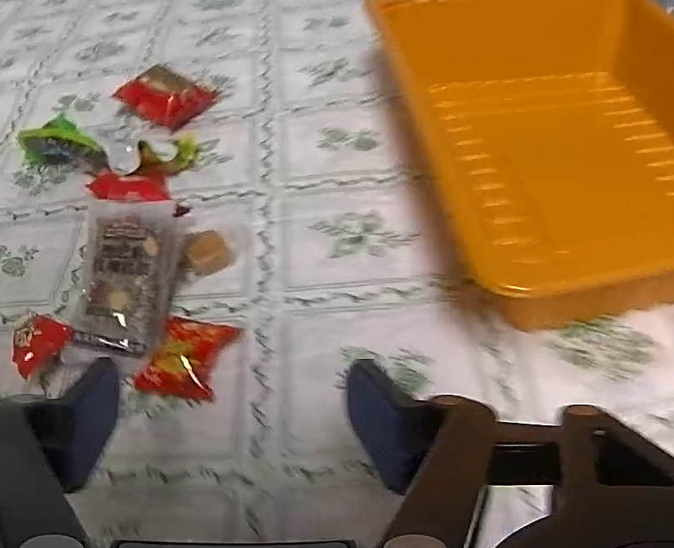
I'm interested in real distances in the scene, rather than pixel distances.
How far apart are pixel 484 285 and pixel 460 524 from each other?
151 mm

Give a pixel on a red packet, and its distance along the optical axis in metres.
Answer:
[166,94], 0.395 metres

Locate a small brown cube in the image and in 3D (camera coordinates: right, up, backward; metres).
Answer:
[206, 249], at (-0.065, 0.012, -0.307)

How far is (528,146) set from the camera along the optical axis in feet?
1.207

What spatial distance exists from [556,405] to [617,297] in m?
0.054

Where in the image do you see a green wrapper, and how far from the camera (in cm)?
(58, 144), 36.4 cm

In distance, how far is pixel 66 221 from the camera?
34.3 centimetres

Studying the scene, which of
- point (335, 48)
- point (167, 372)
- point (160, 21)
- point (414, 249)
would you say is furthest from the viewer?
point (160, 21)

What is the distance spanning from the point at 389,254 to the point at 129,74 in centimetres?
28.8

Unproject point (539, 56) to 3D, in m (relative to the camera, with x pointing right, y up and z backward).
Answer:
(0.151, 0.152, -0.415)

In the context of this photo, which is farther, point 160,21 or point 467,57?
point 160,21

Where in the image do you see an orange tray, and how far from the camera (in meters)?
[550, 27], 0.405 meters

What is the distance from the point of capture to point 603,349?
26.0 centimetres

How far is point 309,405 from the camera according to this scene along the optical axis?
9.90 inches

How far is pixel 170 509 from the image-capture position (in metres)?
0.221

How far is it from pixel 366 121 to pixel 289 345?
18.3cm

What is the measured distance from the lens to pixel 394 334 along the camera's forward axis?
10.83 inches

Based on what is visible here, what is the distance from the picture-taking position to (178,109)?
15.62 inches

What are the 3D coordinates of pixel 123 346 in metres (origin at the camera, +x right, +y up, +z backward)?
(-0.092, -0.032, -0.259)

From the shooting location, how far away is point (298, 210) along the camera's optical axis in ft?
1.109

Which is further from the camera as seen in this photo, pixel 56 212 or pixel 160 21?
pixel 160 21

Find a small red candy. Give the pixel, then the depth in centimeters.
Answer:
[41,341], 25.4 centimeters
